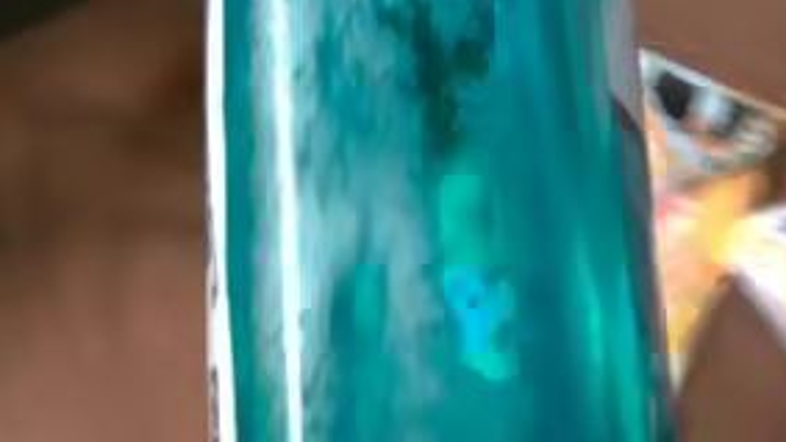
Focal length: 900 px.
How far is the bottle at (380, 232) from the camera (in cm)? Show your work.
Actual span ≈ 3.4 cm
Opposite edges: (212, 238), (648, 224)
Apparent span = √((648 − 212)² + (238 − 224)²) = 436 px
Distance = focal length × actual span ÷ apparent span = 900 × 3.4 ÷ 436 = 7.0 cm
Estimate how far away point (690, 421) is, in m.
0.299
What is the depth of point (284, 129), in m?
0.068
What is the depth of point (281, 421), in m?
0.063
